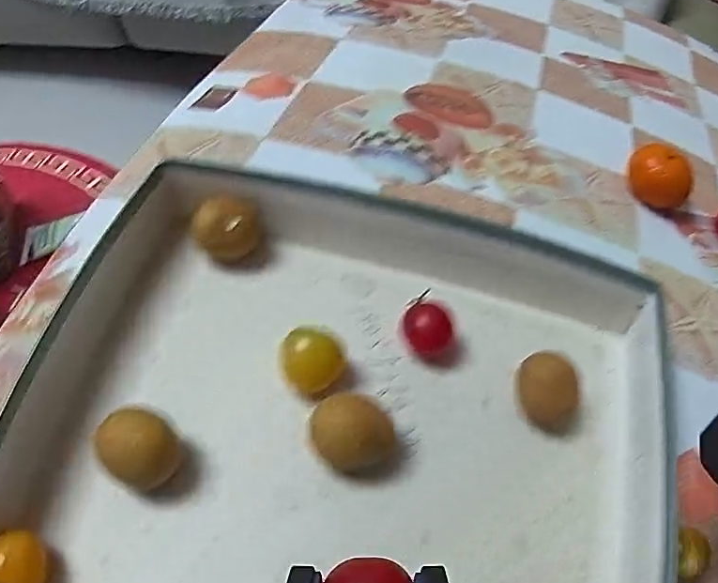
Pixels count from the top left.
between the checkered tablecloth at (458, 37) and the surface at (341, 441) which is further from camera The checkered tablecloth at (458, 37)
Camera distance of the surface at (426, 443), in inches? 7.5 inches
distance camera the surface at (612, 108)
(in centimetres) 35.9 centimetres
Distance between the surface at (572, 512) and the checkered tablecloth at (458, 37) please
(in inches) 13.4 inches
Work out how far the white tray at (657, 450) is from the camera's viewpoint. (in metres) 0.170 metres
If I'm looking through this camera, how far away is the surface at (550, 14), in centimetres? 44.3 centimetres
